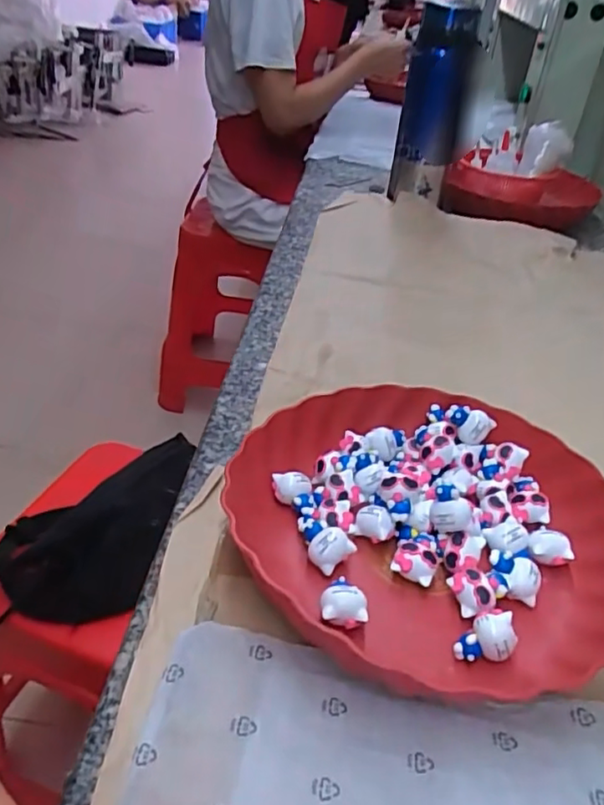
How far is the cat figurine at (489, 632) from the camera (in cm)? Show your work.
Edge pixels: (454, 643), (517, 643)
Actual size: about 3.4 cm
Size in pixels = 517 - 454 = 63 px
Focal length: about 610 px
Depth = focal length * actual size / size in pixels = 610 * 3.4 / 63 = 32.9 cm
